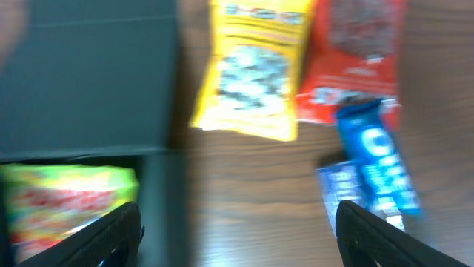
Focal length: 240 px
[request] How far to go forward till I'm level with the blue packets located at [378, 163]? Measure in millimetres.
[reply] 139 millimetres.
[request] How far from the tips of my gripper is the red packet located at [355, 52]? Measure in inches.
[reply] 9.8 inches.
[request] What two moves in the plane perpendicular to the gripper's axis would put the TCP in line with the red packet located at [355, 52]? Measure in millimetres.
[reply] 132 millimetres right and 42 millimetres up.
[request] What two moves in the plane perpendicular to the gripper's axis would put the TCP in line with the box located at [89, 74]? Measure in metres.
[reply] 0.155 metres left and 0.022 metres up.
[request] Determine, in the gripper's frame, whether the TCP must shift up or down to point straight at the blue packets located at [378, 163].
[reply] Down.
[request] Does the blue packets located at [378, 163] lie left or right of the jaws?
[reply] Right.
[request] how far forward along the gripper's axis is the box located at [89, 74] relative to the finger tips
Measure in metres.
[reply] 0.182 metres.
